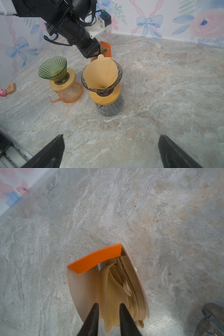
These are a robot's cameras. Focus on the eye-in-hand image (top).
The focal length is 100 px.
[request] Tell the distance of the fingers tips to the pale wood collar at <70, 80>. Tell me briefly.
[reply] Looks like 32.0 cm.
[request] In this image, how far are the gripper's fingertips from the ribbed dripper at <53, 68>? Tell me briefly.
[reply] That's about 36.9 cm.
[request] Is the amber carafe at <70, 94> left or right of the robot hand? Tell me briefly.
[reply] Pretty sure it's left.
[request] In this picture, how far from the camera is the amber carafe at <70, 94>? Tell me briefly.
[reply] Close to 39.4 cm.
